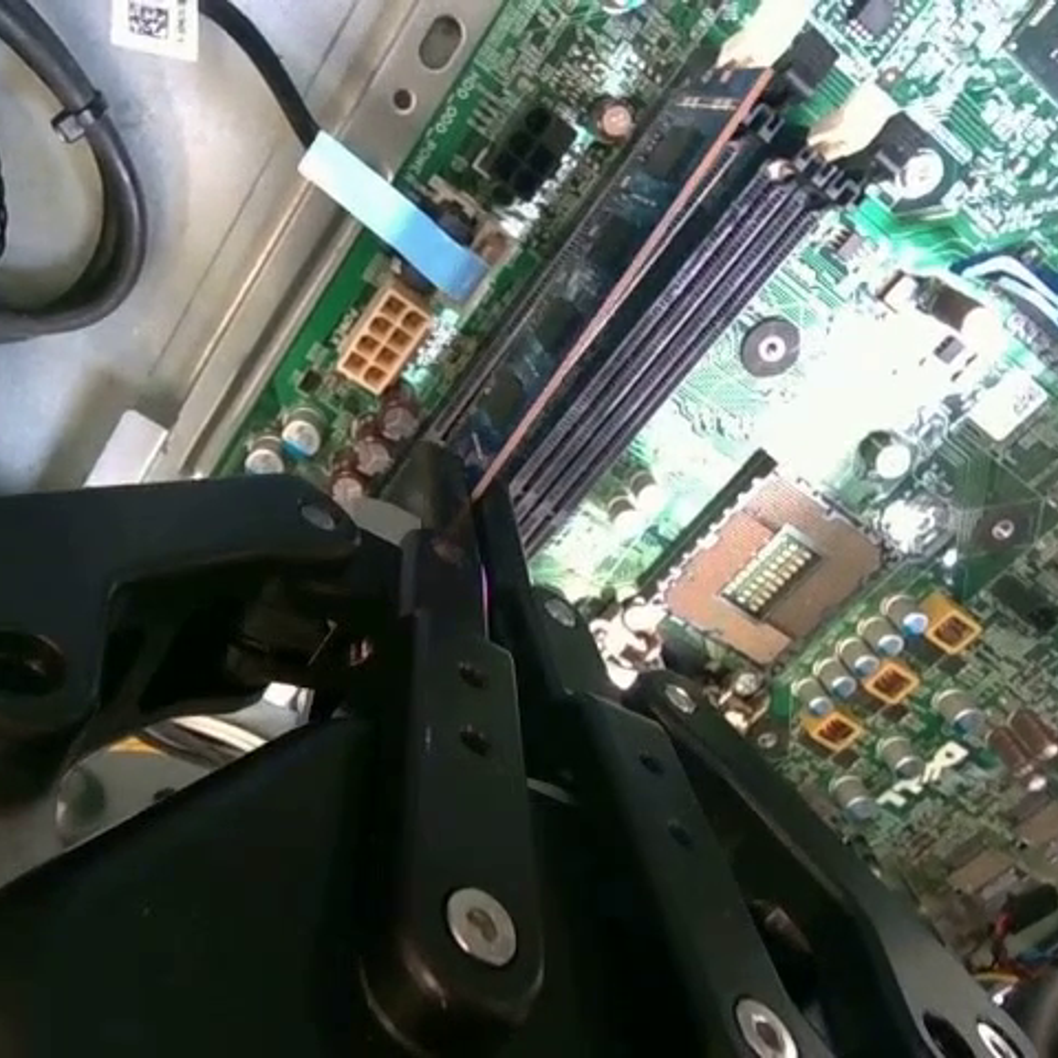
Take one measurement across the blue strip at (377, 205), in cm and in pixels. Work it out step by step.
Actual span ≈ 3.6 cm
Edge pixels: (309, 149), (477, 288)
Apparent span = √((477 - 309)² + (288 - 149)²) = 218 px
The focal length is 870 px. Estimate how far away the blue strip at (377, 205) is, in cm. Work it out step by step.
Depth = focal length · actual span / apparent span = 870 · 3.6 / 218 = 14.4 cm
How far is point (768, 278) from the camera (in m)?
0.161
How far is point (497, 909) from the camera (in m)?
0.066
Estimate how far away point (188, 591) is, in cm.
9.3
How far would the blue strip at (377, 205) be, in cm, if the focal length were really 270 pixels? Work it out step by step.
Depth = focal length · actual span / apparent span = 270 · 3.6 / 218 = 4.5 cm
